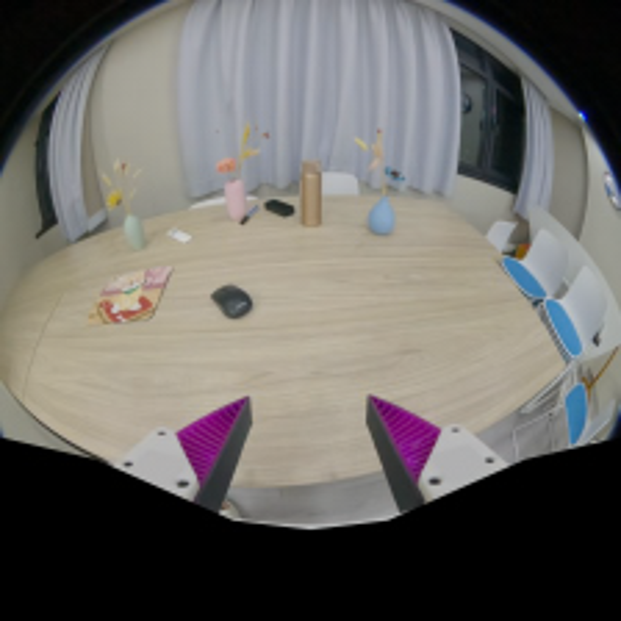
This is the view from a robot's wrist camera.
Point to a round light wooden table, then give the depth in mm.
(x=334, y=347), 426 millimeters
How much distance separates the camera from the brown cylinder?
676 millimeters
